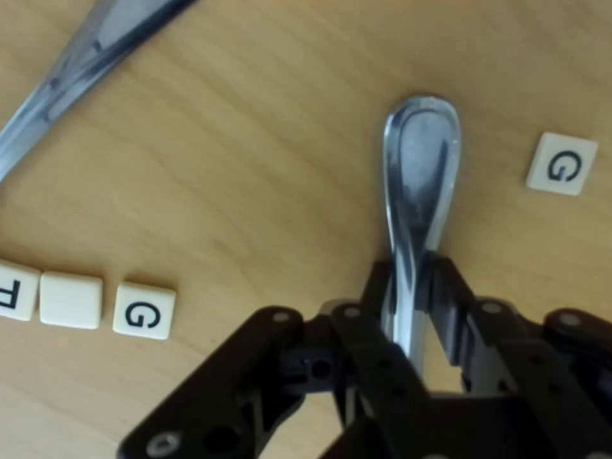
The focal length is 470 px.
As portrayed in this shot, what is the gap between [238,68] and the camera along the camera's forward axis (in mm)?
141

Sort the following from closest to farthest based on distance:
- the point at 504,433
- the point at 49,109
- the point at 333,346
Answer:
the point at 504,433
the point at 333,346
the point at 49,109

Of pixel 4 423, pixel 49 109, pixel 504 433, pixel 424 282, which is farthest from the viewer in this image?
pixel 4 423

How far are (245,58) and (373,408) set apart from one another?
0.341ft

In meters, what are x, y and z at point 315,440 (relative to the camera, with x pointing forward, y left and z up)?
(0.193, -0.004, -0.088)

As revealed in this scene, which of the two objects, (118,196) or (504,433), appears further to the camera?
(118,196)

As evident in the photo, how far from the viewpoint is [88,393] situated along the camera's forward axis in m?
0.181

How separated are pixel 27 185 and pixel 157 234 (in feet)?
0.135

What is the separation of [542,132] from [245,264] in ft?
0.361

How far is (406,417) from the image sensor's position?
3.40 inches

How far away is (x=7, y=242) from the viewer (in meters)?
0.157

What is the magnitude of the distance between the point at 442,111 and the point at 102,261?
12.3 cm

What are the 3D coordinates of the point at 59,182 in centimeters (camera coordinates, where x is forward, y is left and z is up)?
(15.1, 7.7, 1.5)

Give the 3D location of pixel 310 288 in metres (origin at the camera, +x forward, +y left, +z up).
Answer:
(0.169, -0.002, -0.021)

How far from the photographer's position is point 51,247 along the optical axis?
159mm

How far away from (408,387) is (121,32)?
120 mm

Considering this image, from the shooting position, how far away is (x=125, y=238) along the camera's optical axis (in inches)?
6.26

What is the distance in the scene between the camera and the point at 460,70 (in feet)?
0.473

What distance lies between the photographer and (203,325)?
173 mm

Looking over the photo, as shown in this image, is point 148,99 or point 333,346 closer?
point 333,346

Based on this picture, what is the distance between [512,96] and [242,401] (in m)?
0.122

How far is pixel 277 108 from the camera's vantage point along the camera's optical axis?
146 mm
